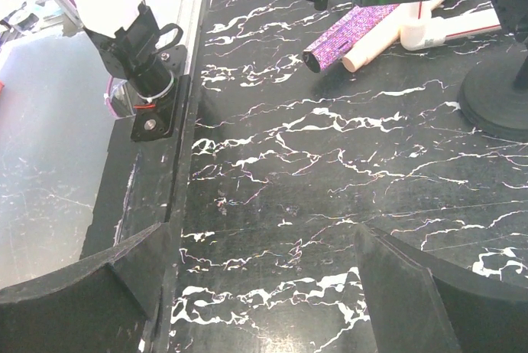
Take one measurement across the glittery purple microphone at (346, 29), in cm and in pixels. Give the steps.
Actual size ≈ 3.5 cm
Edge pixels: (339, 20), (356, 41)
Size in pixels = √((356 - 339)² + (41 - 20)²) = 27 px
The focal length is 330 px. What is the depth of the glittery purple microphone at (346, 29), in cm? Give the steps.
Distance = focal length × actual size / size in pixels = 330 × 3.5 / 27 = 42.8 cm
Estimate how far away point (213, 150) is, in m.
0.459
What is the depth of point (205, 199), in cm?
42.5
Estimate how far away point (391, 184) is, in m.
0.363
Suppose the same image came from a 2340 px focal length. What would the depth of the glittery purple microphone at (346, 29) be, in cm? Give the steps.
Distance = focal length × actual size / size in pixels = 2340 × 3.5 / 27 = 303.3 cm
